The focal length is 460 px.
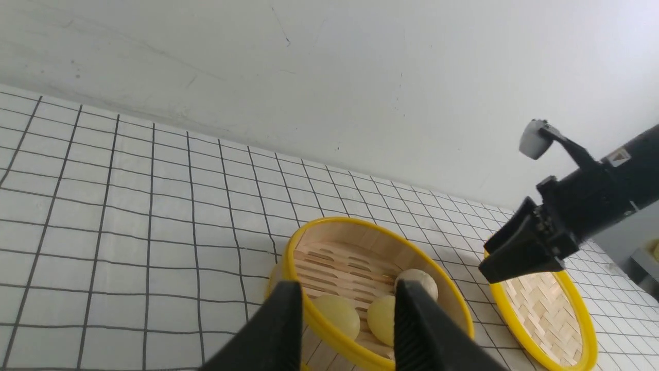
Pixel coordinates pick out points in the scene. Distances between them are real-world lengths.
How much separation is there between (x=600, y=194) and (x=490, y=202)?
1.881 ft

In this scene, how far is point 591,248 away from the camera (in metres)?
0.96

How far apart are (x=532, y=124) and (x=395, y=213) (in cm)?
27.8

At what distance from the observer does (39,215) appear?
0.41 m

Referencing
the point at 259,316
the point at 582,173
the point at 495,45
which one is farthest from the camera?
the point at 495,45

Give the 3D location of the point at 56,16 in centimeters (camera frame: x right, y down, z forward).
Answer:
(-32.2, -20.4, 54.3)

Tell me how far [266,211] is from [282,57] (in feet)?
0.76

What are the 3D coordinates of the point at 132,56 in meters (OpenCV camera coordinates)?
(-0.253, -0.170, 0.591)

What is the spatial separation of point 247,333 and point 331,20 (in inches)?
24.12

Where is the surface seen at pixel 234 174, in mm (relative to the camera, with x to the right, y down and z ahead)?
(-125, -21, 589)

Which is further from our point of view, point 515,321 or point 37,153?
point 515,321

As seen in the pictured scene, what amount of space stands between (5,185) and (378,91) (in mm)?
504

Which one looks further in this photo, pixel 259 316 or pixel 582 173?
pixel 582 173

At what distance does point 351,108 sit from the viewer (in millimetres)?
734

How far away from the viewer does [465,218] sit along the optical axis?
2.630ft

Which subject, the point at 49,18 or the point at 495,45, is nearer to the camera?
the point at 49,18

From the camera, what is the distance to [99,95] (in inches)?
23.25

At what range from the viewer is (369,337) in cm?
43.7

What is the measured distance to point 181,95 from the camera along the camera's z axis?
25.06 inches

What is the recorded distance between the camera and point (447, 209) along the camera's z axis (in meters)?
0.79

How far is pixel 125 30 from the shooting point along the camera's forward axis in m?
0.57

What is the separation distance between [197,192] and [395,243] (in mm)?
235

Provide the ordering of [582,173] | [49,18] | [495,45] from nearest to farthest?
[582,173], [49,18], [495,45]
